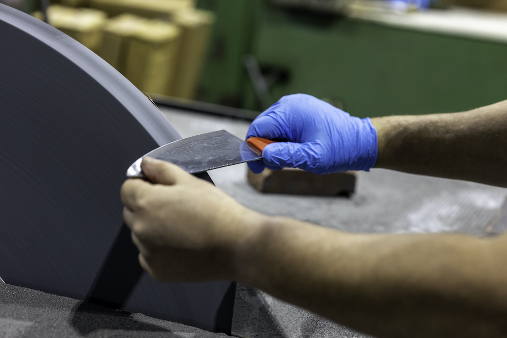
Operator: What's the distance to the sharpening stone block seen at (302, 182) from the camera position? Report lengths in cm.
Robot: About 80.1 centimetres.
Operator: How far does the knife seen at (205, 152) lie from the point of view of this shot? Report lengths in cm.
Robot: About 50.6 centimetres.
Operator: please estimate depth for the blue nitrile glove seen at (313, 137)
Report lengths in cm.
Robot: About 62.5 centimetres.
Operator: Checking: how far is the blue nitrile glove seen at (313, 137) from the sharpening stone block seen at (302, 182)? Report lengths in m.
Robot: About 0.183 metres.
